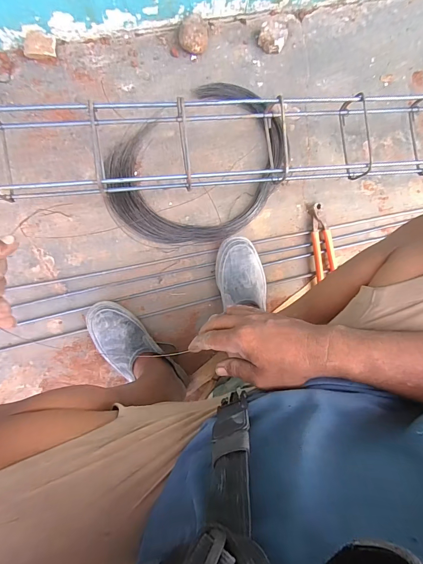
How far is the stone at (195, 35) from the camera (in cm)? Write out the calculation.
Opposite edges: (193, 14), (193, 55)
True span ≈ 9.3 cm
Span in pixels = 55 - 14 = 41 px
Focal length ≈ 310 px
Distance from the camera = focal length × true span / span in pixels = 310 × 9.3 / 41 = 70.3 cm
